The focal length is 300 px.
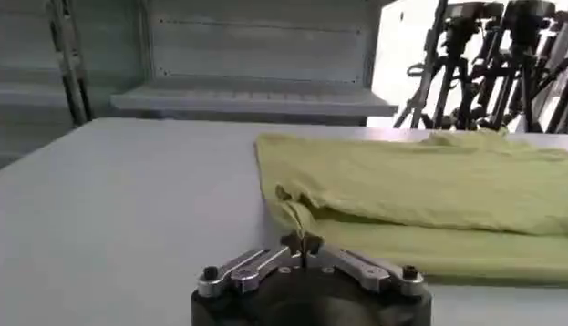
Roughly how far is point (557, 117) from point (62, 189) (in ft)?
5.371

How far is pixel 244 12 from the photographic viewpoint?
1.164m

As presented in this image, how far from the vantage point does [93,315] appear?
0.563 ft

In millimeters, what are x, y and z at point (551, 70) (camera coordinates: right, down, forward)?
(1107, -383, 1249)

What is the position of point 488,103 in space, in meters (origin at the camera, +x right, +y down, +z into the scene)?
(0.776, -0.226, 1.140)

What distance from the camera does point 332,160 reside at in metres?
0.394

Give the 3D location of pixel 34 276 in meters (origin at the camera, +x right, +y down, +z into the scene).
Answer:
(-0.165, 0.075, 0.196)

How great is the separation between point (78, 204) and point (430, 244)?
0.313 meters

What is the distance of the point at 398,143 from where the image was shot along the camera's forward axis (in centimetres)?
46.6

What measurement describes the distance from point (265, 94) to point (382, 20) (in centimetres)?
59.5

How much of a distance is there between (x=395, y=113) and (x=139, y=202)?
0.890 meters

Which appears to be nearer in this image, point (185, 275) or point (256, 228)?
point (185, 275)

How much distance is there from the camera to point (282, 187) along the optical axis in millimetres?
304

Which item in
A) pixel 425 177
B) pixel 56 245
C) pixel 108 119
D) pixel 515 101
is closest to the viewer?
pixel 56 245

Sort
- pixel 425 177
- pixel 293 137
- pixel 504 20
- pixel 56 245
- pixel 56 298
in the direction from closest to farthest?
pixel 56 298 < pixel 56 245 < pixel 425 177 < pixel 293 137 < pixel 504 20

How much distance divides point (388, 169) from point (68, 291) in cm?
33.8

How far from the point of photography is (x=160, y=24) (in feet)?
3.814

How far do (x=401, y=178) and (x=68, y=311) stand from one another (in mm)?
333

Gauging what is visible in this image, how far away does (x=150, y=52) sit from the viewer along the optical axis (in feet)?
3.928

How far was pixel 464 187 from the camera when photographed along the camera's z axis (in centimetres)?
34.4

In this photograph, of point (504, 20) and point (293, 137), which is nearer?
point (293, 137)

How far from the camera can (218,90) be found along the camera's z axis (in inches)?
41.54
